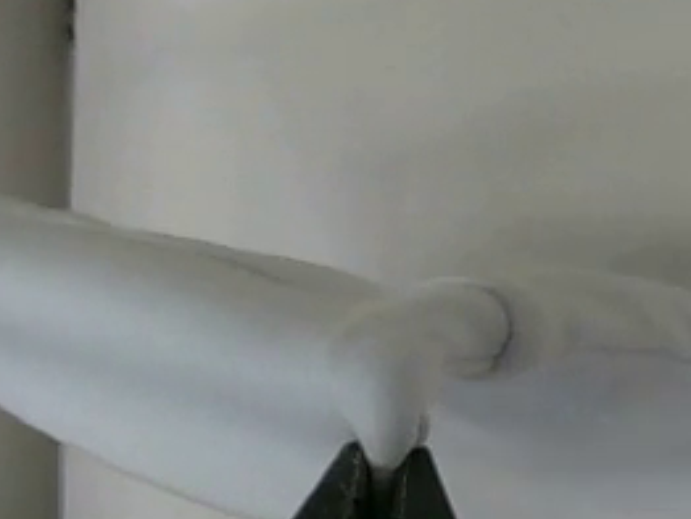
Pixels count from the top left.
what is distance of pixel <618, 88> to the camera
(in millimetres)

Around 527 mm

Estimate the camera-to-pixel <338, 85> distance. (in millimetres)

Around 689 mm

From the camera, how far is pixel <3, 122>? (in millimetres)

Around 986 mm

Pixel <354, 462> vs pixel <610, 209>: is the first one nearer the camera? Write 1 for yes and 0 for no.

1

